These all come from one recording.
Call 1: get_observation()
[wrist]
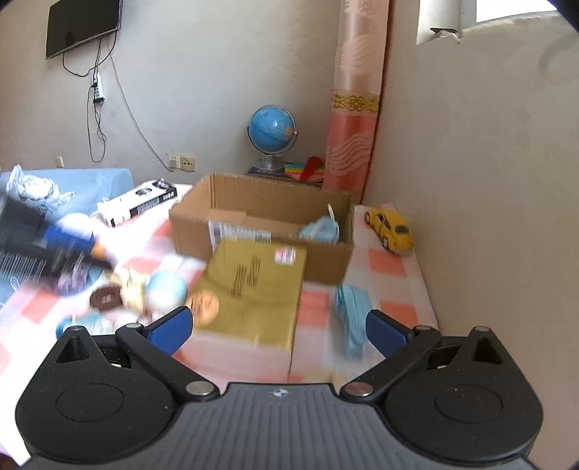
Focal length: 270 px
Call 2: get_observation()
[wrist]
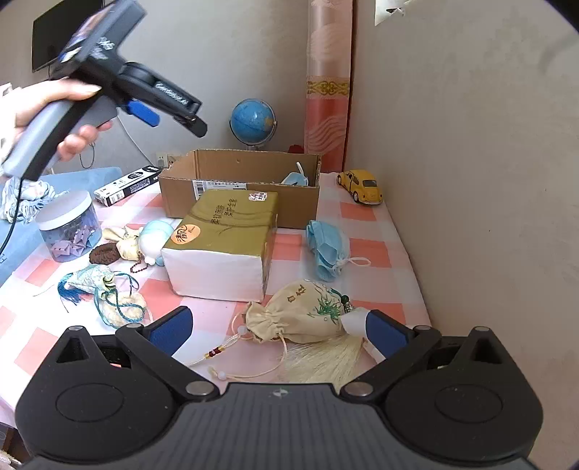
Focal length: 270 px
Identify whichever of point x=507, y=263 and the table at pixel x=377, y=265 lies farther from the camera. The table at pixel x=377, y=265.
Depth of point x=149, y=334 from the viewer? 8.9 cm.
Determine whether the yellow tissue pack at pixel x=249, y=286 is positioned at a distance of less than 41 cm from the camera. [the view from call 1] Yes.
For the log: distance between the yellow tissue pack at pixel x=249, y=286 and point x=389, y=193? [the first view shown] 49.6 cm.
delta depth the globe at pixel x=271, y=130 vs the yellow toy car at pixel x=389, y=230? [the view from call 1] 62.7 cm.
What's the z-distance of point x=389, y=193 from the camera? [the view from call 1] 60.1 cm.
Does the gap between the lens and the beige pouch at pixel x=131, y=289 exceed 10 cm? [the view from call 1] Yes.
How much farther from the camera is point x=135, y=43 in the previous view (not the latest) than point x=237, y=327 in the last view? 74.5 cm.
